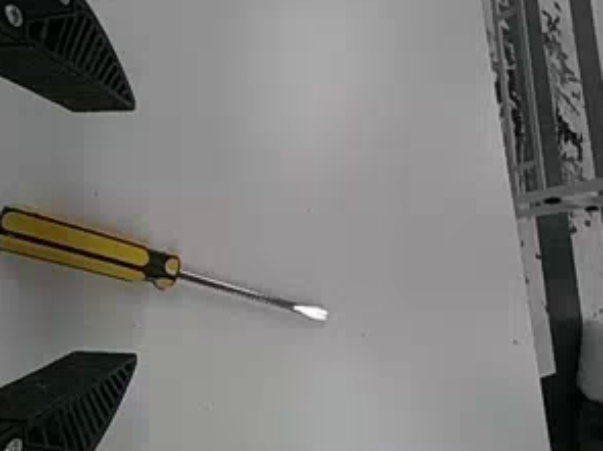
Depth of point (x=426, y=290) minus depth of the worktop @ (x=315, y=170) (centimeters)? Round it.
5 cm

Find the depth of point (x=428, y=17). Give it in centimeters. Round it.
41 cm

How far away from the viewer does point (x=193, y=15) sit (centimeters)? Round it.
27 cm

Work out how far point (x=465, y=186) is from the camera's viewpoint. Give it in centimeters. Round it.
40 cm

So how far away from us is point (x=332, y=398) in this picture (centimeters)? Round it.
28 cm

Tell me how far it is between point (x=426, y=290) and the worktop @ (x=315, y=170). Give it in centimeters. Round it.
13 cm

